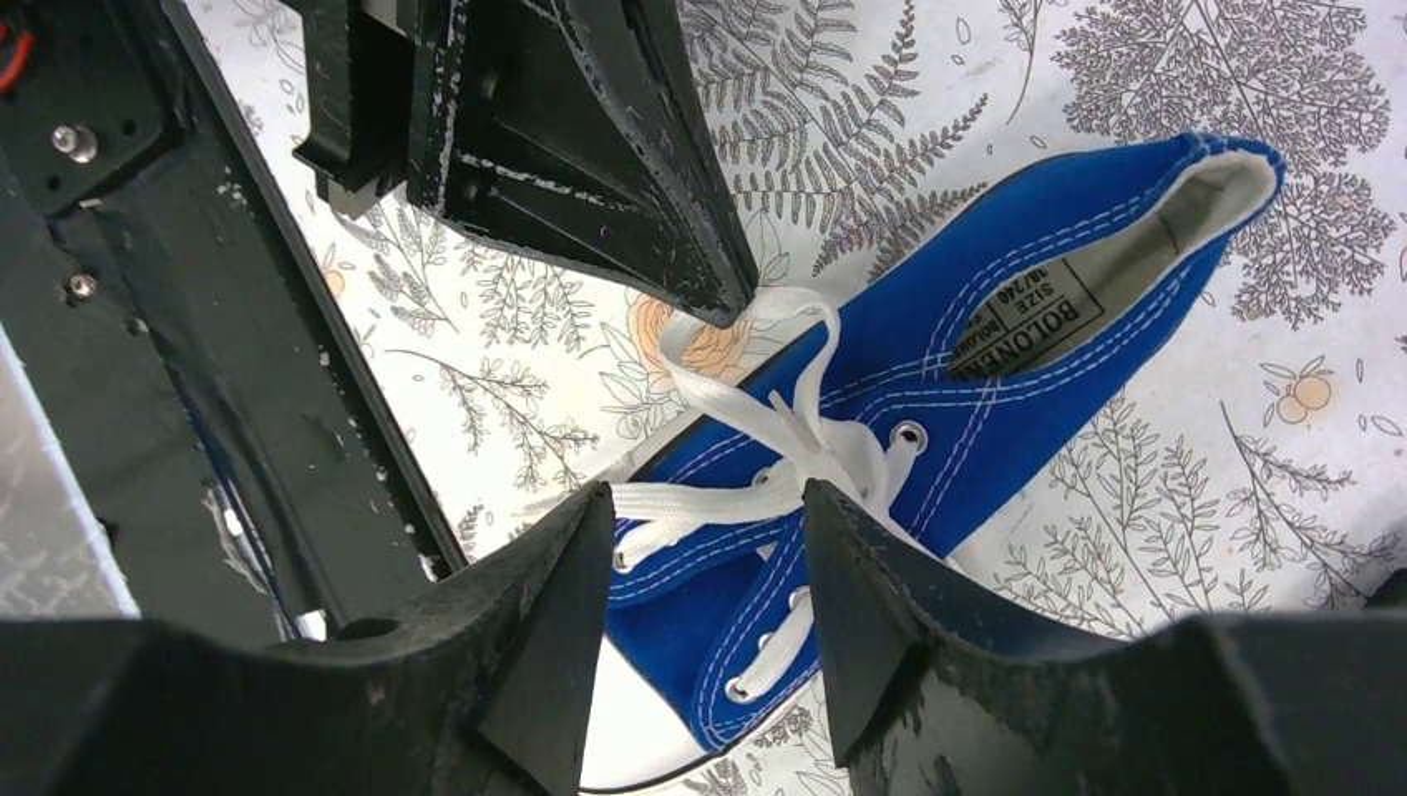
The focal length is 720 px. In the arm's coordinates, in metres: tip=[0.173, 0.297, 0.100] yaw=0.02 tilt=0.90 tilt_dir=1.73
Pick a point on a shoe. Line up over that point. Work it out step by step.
Shoe: at (1009, 327)
Going straight down, the gripper lands at: (740, 474)
Error right in the image ~ 0.076 m
Error up in the image ~ 0.042 m
Image right, in the arm's axes = (cos(yaw), sin(yaw)) = (cos(0.02), sin(0.02)) = (1.000, 0.020)
Image up, in the arm's axes = (-sin(yaw), cos(yaw)) = (-0.020, 1.000)
Move = error right * image right + error up * image up = 0.076 * (1.000, 0.020) + 0.042 * (-0.020, 1.000) = (0.075, 0.044) m
New position = tip + move = (0.173, 0.297) + (0.075, 0.044) = (0.248, 0.341) m
Distance to move = sqrt(0.075**2 + 0.044**2) = 0.087 m
Lined up before the move (within 0.02 m)? 0.087 >= 0.02, so no
